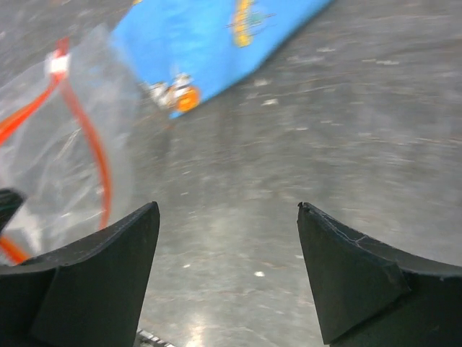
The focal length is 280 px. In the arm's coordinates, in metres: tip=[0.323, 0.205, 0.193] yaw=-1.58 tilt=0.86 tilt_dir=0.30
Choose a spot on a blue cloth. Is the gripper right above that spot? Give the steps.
Blue cloth: pixel (217, 36)
Going straight down, the gripper lands at: (282, 177)
Offset right in the image ≈ -0.073 m
Offset up in the image ≈ 0.158 m
Image right, in the arm's axes = (cos(yaw), sin(yaw)) = (cos(-1.58), sin(-1.58)) = (-0.009, -1.000)
Image up, in the arm's axes = (-sin(yaw), cos(yaw)) = (1.000, -0.009)
Move = offset right × image right + offset up × image up = -0.073 × (-0.009, -1.000) + 0.158 × (1.000, -0.009) = (0.159, 0.072) m
Target = tip + move = (0.323, 0.205) + (0.159, 0.072) = (0.482, 0.277) m
Length of the move = √(0.159² + 0.072²) = 0.175 m
Lined up (within 0.02 m)? 0.175 ≥ 0.02, so no
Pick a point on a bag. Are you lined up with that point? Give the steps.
Bag: pixel (57, 144)
Going straight down, the gripper lands at: (282, 177)
Offset right in the image ≈ -0.340 m
Offset up in the image ≈ 0.039 m
Image right, in the arm's axes = (cos(yaw), sin(yaw)) = (cos(-1.58), sin(-1.58)) = (-0.009, -1.000)
Image up, in the arm's axes = (-sin(yaw), cos(yaw)) = (1.000, -0.009)
Move = offset right × image right + offset up × image up = -0.340 × (-0.009, -1.000) + 0.039 × (1.000, -0.009) = (0.042, 0.340) m
Target = tip + move = (0.323, 0.205) + (0.042, 0.340) = (0.365, 0.545) m
Length of the move = √(0.042² + 0.340²) = 0.343 m
Lined up (within 0.02 m)? 0.343 ≥ 0.02, so no
